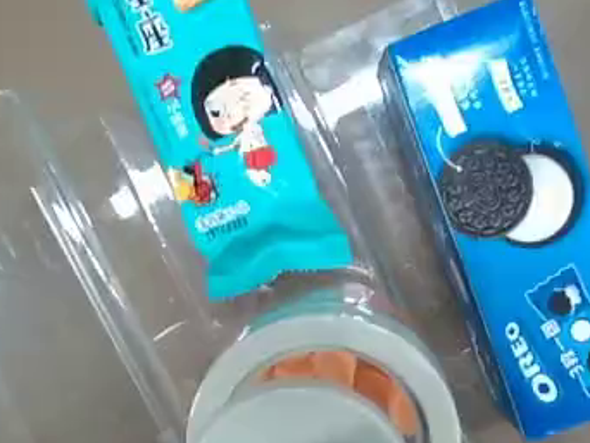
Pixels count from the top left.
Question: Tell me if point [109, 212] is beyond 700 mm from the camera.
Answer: no

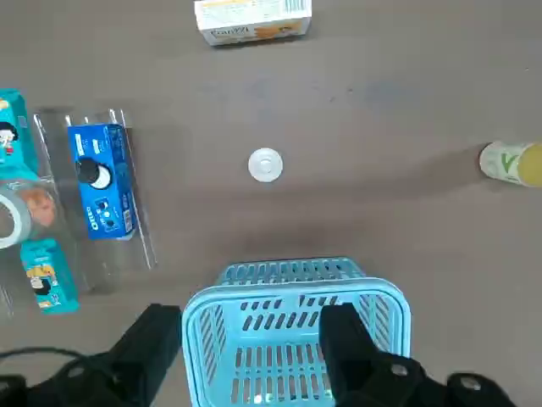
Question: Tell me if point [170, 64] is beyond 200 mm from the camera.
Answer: yes

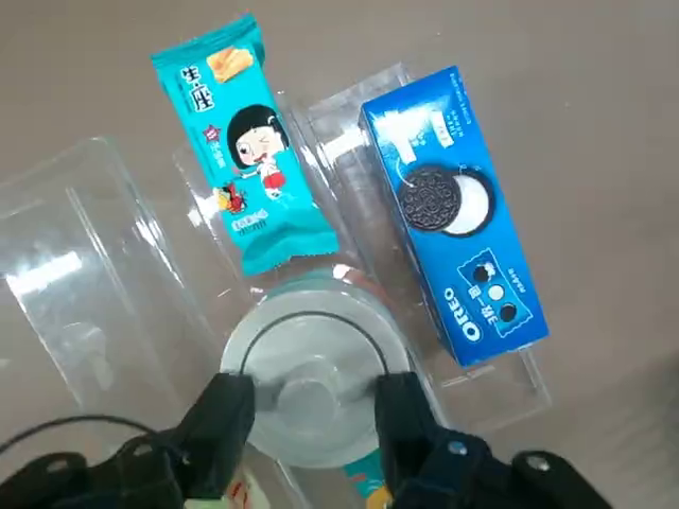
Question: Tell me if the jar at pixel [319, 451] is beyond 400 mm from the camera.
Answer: no

